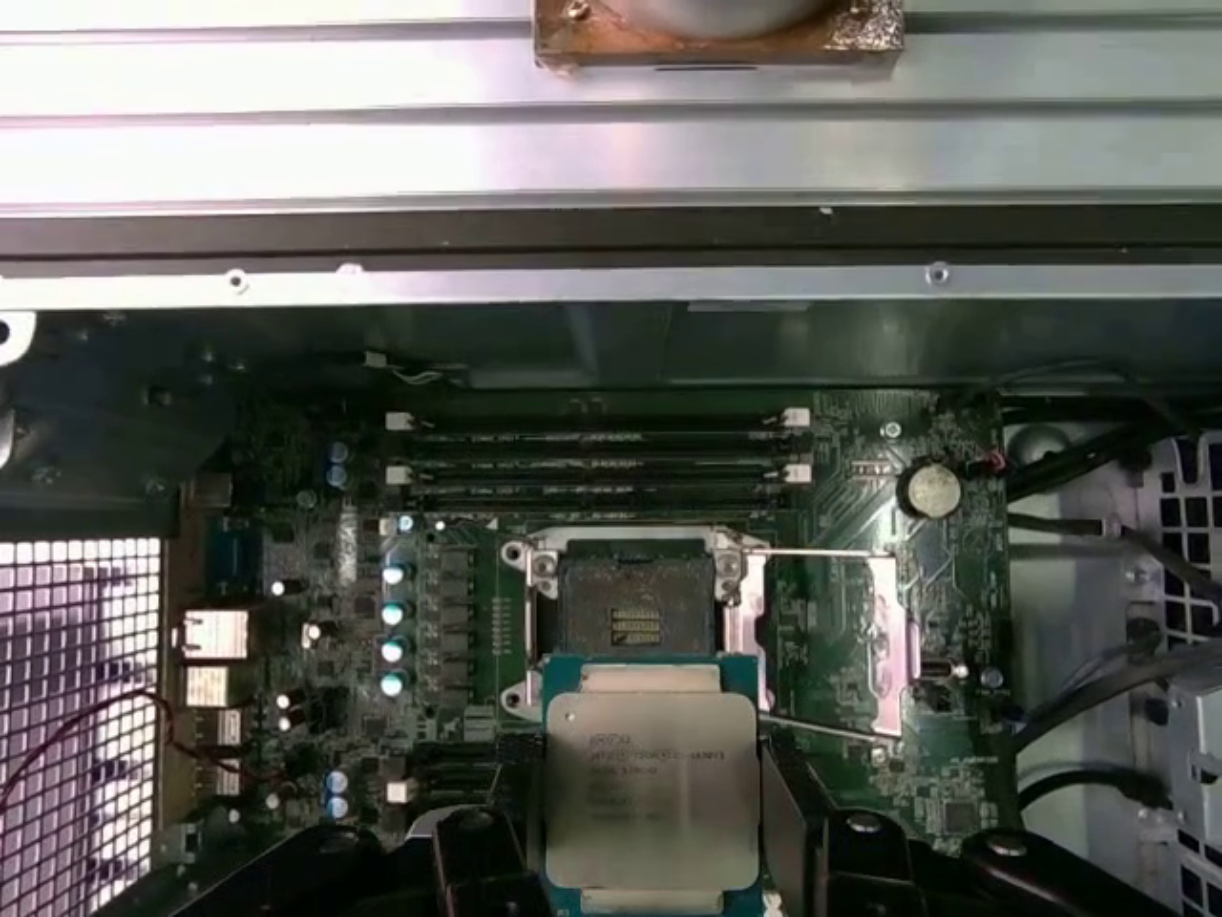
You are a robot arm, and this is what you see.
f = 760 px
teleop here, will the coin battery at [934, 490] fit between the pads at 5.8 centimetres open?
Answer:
yes
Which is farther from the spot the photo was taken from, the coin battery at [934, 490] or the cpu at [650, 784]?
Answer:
That's the coin battery.
